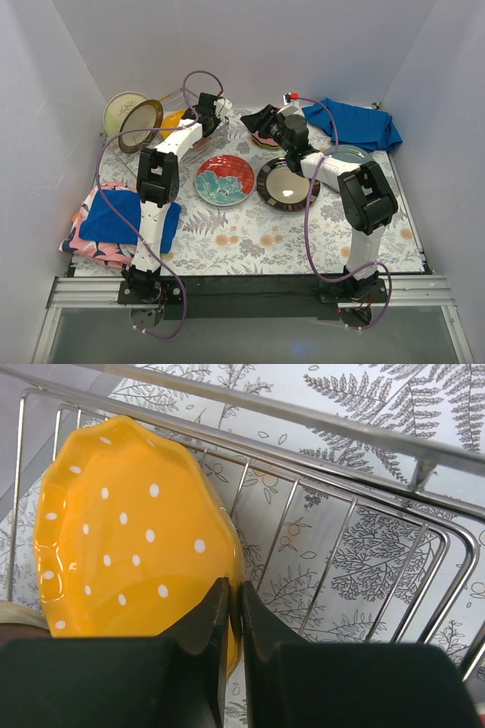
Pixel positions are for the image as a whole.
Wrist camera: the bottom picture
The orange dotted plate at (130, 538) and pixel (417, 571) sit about 6.2 inches from each other.
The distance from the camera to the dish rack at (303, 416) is 6.4 inches.
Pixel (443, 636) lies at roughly 6.2 inches from the camera.
